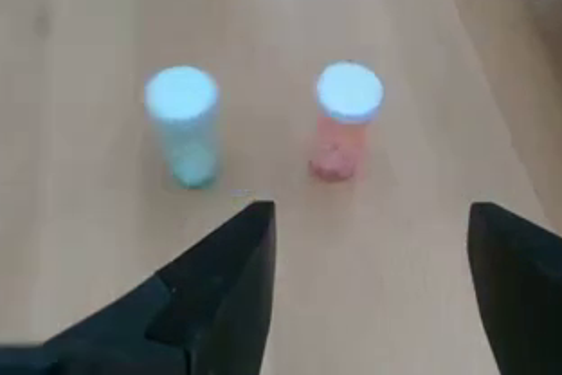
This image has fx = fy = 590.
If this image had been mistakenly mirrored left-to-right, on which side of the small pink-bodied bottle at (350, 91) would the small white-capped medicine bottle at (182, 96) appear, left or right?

right

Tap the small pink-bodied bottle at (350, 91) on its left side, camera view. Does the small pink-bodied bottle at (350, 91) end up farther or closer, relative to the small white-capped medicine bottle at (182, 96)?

farther

